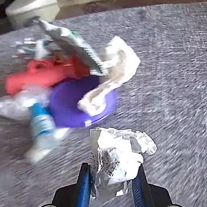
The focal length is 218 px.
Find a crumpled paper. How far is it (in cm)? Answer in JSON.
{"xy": [119, 155], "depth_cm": 9.9}
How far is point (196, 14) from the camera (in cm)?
30.9
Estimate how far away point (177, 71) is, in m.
0.23
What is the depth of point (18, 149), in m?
0.21
